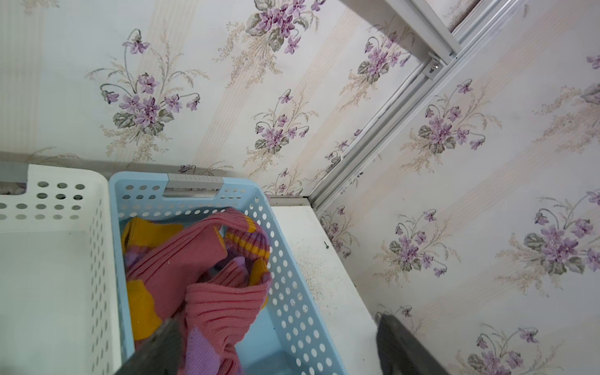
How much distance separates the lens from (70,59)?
0.25m

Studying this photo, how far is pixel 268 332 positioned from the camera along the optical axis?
378mm

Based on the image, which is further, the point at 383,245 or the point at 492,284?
the point at 383,245

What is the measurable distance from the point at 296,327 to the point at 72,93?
0.37 m

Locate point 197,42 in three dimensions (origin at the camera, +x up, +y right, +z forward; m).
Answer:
(0.158, -0.119, 0.301)

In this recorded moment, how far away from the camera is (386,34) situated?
432mm

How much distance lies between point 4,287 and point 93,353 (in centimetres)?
10.5

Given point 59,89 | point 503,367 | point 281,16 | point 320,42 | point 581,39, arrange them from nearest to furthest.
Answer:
point 59,89 → point 281,16 → point 320,42 → point 581,39 → point 503,367

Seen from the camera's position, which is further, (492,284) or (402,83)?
(402,83)

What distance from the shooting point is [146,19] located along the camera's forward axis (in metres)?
0.26

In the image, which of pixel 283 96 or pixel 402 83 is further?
pixel 402 83

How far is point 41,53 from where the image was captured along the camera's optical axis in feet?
0.77

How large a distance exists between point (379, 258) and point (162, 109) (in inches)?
19.73

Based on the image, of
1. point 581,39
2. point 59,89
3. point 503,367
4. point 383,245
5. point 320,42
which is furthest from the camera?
point 383,245

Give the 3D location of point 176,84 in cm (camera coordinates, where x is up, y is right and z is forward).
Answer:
(12.1, -15.6, 32.5)

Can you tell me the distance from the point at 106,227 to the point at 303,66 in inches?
12.55

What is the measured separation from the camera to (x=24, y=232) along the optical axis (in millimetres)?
269

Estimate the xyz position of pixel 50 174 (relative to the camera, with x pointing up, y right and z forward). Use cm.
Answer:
(1.2, -24.4, 24.6)

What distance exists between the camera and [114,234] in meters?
0.25

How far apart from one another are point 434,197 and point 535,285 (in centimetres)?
18.4

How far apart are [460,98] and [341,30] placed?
266 millimetres

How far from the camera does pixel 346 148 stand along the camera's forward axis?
0.62 m

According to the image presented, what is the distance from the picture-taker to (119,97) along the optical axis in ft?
0.98
